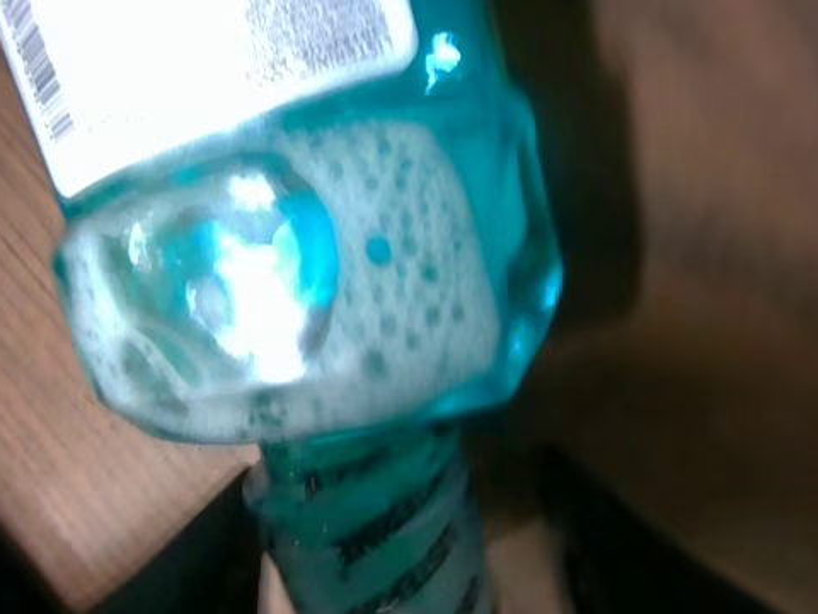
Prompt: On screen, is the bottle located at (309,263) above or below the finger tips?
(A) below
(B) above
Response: (B)

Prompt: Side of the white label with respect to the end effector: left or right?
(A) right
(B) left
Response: (B)

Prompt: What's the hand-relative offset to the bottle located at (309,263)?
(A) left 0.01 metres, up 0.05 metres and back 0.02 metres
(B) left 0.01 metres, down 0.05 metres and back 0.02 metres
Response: (A)

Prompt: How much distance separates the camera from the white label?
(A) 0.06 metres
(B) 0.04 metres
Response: (A)

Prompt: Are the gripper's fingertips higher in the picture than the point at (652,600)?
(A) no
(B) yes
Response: (B)

